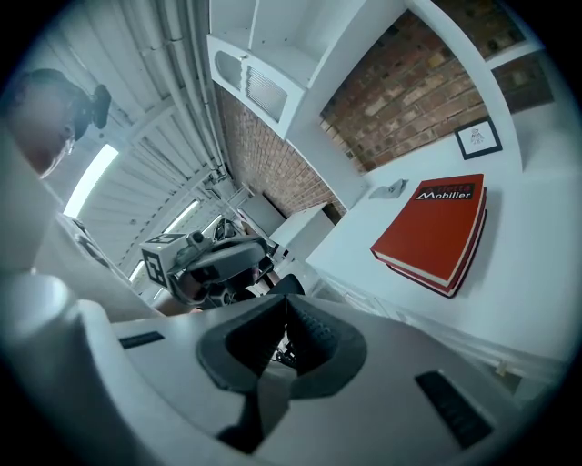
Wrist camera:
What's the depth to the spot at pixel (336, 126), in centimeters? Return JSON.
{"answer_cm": 68.7}
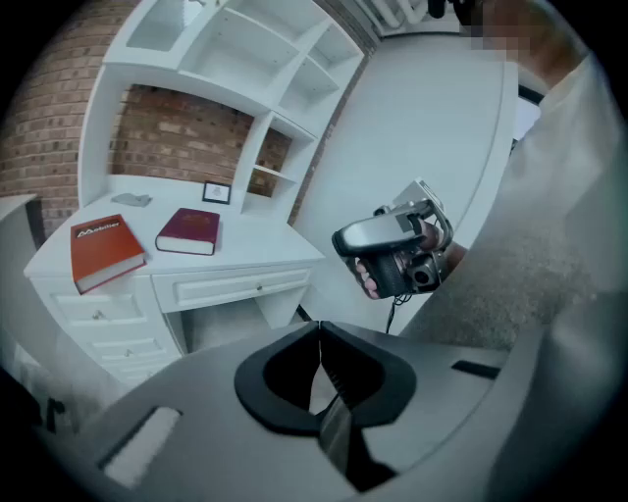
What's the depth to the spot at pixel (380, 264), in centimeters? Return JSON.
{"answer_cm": 16.6}
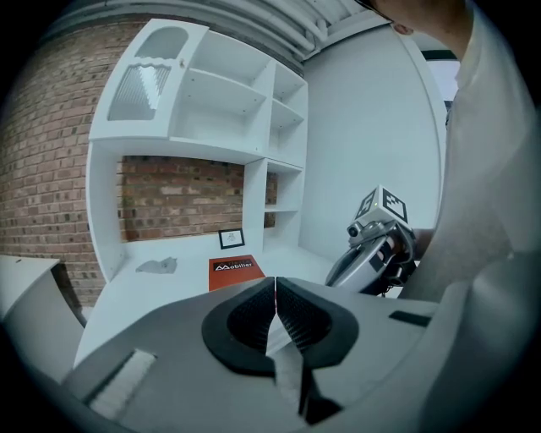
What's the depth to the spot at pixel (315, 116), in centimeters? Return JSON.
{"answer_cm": 94.4}
